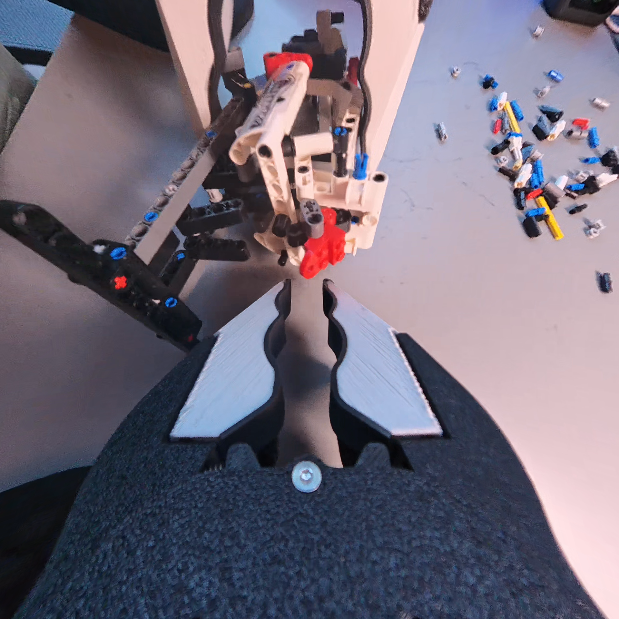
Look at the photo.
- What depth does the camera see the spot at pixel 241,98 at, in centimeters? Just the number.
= 13.3
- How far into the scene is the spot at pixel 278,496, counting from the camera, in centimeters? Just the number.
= 4.9
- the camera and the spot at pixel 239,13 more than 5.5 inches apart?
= Yes
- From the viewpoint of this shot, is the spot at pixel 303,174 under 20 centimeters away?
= Yes
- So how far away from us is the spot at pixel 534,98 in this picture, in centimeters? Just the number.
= 26.8
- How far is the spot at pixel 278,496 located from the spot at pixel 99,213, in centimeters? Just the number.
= 20.1
